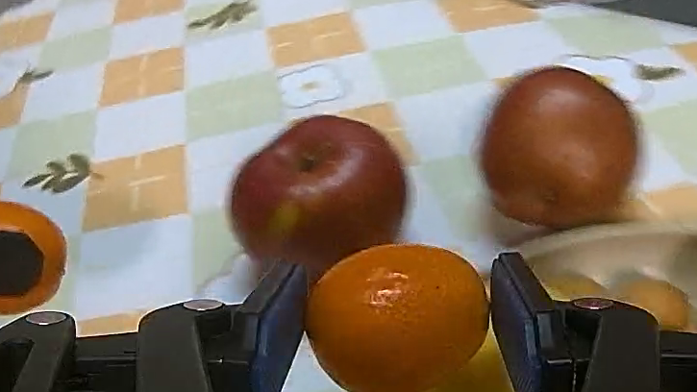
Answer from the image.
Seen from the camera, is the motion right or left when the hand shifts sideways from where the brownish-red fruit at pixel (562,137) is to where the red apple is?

left

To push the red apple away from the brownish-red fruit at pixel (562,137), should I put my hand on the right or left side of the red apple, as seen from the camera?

right

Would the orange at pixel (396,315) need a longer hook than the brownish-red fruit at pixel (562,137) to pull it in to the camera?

no

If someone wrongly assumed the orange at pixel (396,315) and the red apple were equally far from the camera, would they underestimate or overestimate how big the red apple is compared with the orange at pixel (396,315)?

underestimate

